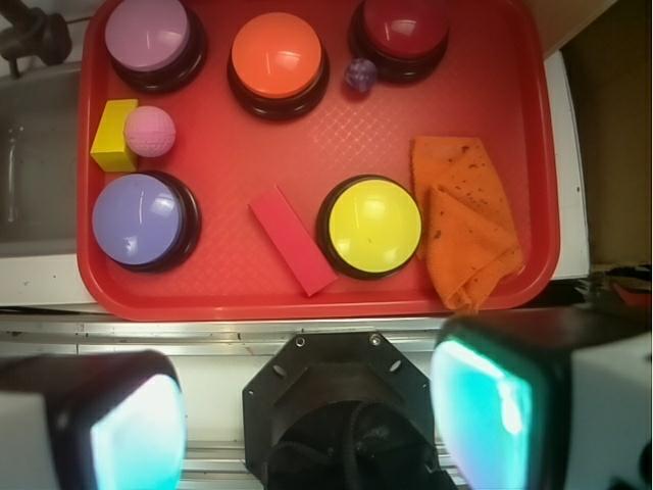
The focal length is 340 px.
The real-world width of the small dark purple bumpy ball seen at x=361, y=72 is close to 2.6 centimeters.
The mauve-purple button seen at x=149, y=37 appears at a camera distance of 25.9 centimeters.
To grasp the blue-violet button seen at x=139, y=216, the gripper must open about 7.1 centimeters.
